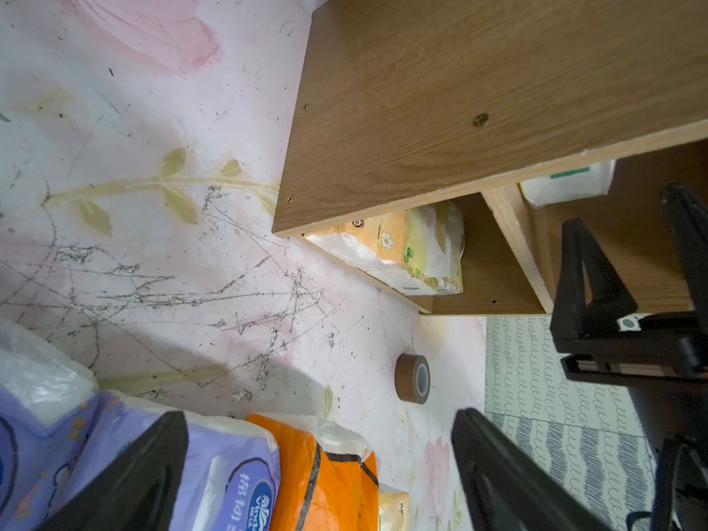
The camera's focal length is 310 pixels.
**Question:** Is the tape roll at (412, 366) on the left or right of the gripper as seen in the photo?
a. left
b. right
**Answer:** b

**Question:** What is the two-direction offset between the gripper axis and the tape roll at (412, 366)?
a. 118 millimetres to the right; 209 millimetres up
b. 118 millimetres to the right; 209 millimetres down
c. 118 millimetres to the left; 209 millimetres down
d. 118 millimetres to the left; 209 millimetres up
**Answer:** b

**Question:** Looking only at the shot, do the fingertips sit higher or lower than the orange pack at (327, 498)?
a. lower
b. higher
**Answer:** b

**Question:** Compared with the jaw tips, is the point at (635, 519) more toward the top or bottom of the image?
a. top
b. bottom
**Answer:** b

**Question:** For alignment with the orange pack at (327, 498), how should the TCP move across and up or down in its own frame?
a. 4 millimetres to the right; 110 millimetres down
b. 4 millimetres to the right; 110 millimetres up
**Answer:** a

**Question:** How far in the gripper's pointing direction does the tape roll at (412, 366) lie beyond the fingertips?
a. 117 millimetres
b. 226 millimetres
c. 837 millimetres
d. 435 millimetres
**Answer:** b

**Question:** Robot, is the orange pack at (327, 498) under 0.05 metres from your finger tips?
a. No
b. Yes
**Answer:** a

